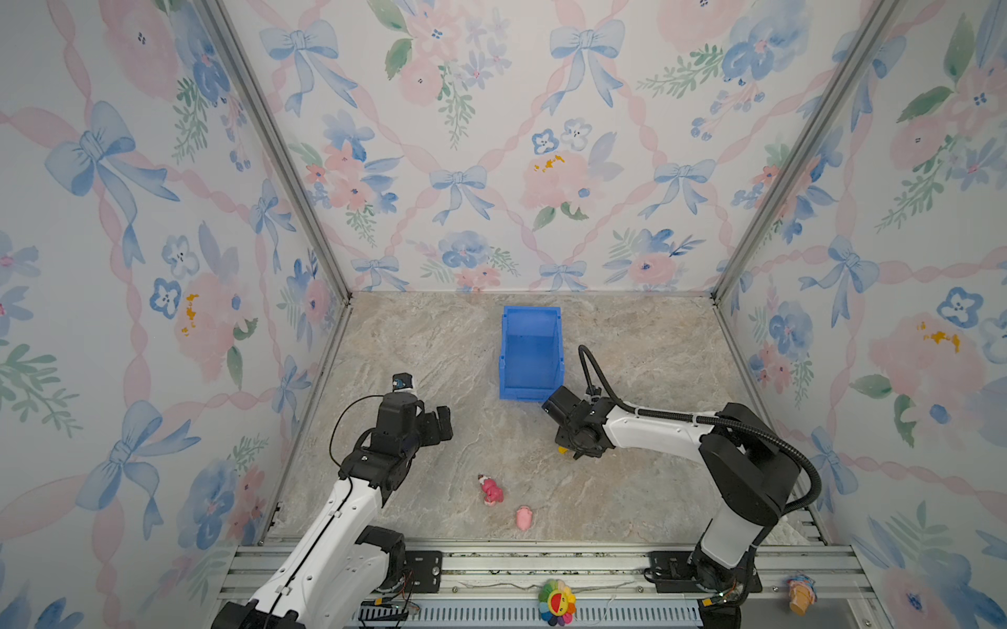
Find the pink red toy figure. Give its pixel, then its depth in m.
(493, 494), 0.819 m
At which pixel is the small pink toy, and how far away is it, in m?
(524, 517), 0.805 m
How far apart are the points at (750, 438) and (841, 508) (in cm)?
52.7
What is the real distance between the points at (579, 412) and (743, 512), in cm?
29.3
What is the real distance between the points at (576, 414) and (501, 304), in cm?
55.8
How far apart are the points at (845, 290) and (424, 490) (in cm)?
97.0
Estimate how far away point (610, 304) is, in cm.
120.4
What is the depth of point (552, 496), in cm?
85.0
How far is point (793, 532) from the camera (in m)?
0.805
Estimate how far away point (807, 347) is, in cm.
89.6
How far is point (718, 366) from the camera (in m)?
1.061
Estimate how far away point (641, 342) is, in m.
1.114
